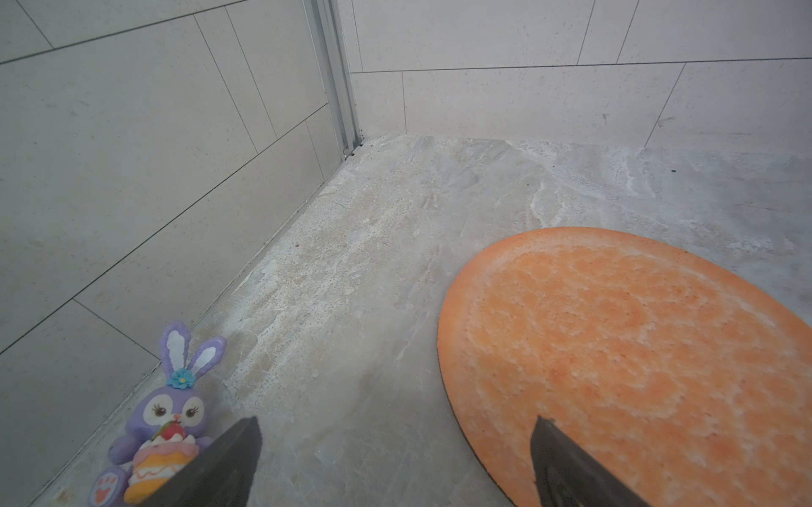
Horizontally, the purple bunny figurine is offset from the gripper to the left.
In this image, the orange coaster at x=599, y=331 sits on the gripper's right.
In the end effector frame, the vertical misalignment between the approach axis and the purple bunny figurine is 0.043 meters down.
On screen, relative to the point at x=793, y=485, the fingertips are higher.
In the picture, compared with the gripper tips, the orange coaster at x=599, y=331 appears higher.
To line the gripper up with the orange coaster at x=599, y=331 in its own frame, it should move 0.119 meters right and 0.023 meters down.
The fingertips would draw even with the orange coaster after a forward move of 0.070 meters.
